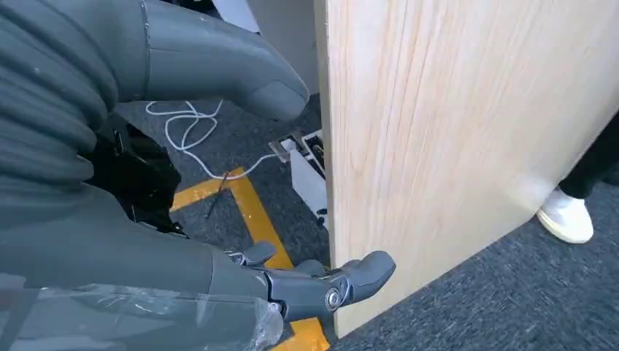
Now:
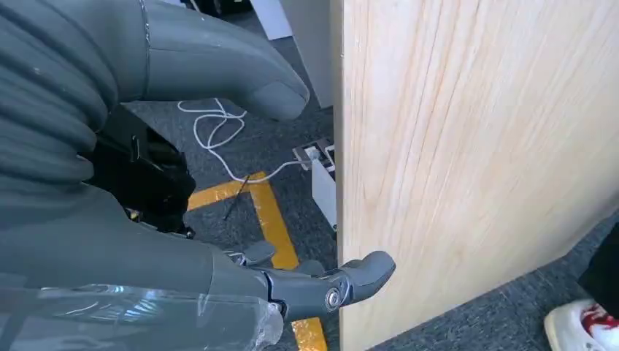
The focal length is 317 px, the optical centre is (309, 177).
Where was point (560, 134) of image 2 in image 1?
[519, 97]
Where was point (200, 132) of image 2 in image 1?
[172, 134]
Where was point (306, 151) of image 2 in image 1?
[283, 144]
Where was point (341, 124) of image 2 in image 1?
[327, 91]
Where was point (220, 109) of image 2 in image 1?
[190, 109]
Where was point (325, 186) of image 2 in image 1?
[305, 175]
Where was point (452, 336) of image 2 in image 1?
[438, 303]
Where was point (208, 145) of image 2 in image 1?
[182, 146]
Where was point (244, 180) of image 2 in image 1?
[223, 178]
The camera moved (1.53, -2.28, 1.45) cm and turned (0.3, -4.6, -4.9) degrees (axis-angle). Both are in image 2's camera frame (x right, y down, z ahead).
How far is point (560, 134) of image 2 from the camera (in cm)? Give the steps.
In image 1: (519, 97)
Lens distortion: small
Without the rotation = (519, 97) rotated by (-0.3, 4.6, 4.9) degrees = (564, 114)
Parallax in y = 114 − 134 = -20 px
Pixels from centre = 114 − 177 = -63 px
Depth = (focal length × move down − pixels from centre × move ahead) / parallax = (317 × (-2.28) − (-63) × 1.45) / (-20) = (-722.76 − (-91.35)) / (-20) = -631.41 / (-20) = 31.6 cm
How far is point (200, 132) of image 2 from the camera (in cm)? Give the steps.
In image 1: (172, 134)
Lens distortion: small
Without the rotation = (172, 134) rotated by (-0.3, 4.6, 4.9) degrees = (205, 127)
Parallax in x = 205 − 200 = 5 px, too small to triangulate
Estimated depth ≈ 117.2 cm
